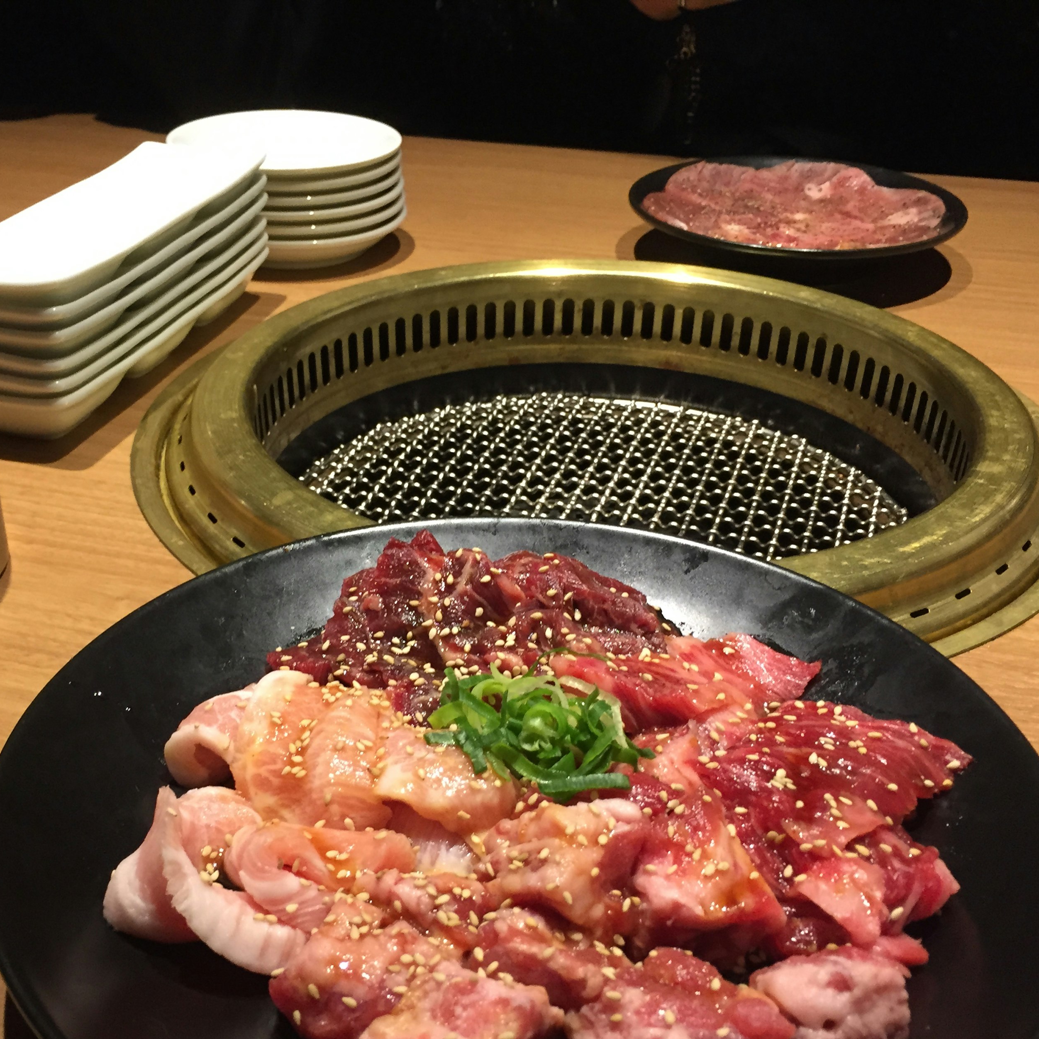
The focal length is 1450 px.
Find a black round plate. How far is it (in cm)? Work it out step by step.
Position in the image: (798, 254)
Edge pixels: (629, 203), (964, 222)
Size in the image = sqrt((964 - 629)**2 + (222 - 203)**2) = 336 px
Physical size ~ 16.2 cm
Depth = focal length * physical size / size in the image = 1450 * 16.2 / 336 = 69.9 cm
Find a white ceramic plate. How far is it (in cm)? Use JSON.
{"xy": [97, 225], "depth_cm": 58.9}
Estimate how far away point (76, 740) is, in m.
0.392
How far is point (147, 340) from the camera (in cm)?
60.6
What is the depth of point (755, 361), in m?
0.659
